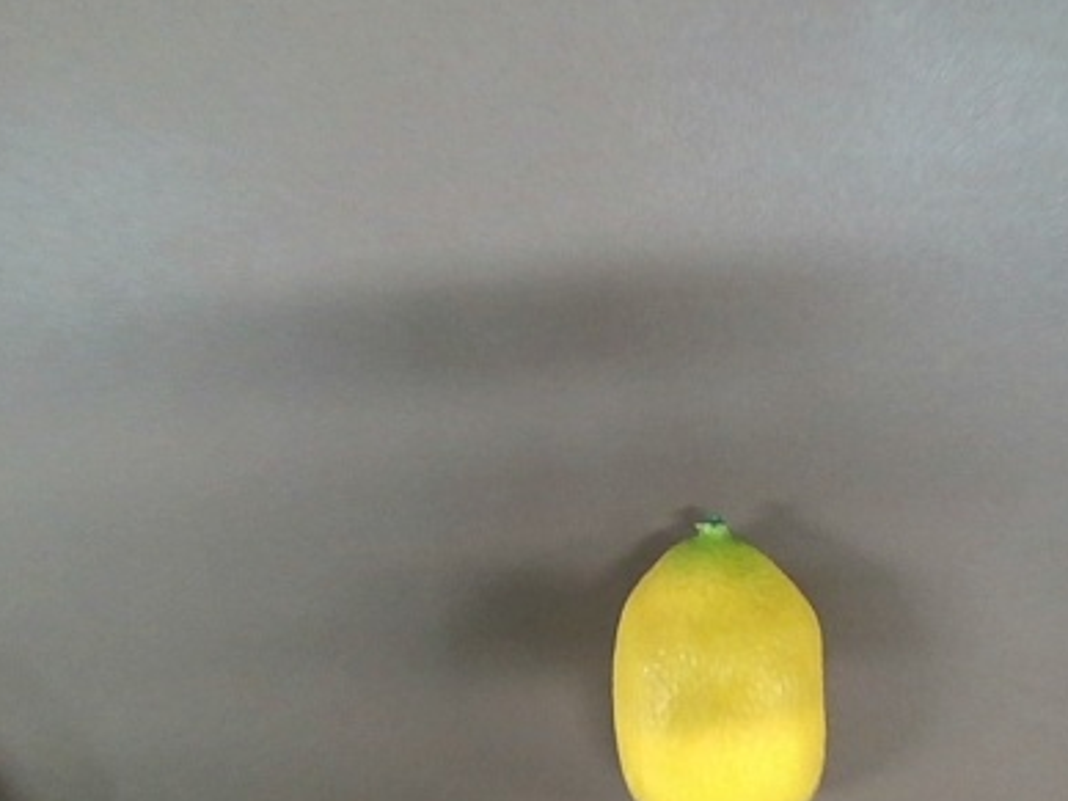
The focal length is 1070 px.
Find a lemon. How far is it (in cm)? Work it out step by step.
Position in the image: (722, 733)
Edge pixels: (615, 684), (821, 684)
Apparent size = 821 - 615 = 206 px
Real size: about 5.6 cm
Distance = focal length * real size / apparent size = 1070 * 5.6 / 206 = 29.1 cm
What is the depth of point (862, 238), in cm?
30.2
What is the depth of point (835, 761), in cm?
33.9
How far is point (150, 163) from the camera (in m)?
0.32
